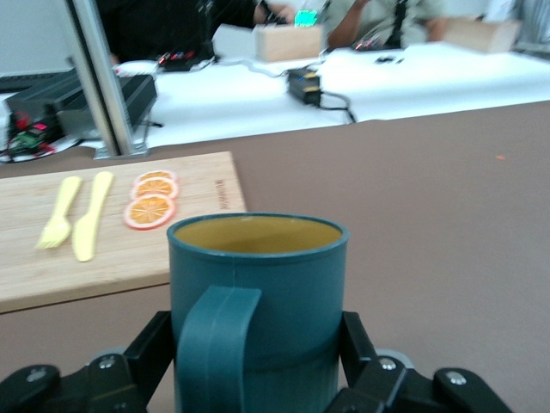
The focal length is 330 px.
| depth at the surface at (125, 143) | 527 millimetres |
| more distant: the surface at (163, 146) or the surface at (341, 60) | The surface at (341, 60) |
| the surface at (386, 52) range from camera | 1276 millimetres |
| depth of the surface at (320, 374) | 132 millimetres |
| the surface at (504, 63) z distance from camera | 1101 millimetres |
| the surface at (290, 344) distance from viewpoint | 119 millimetres |
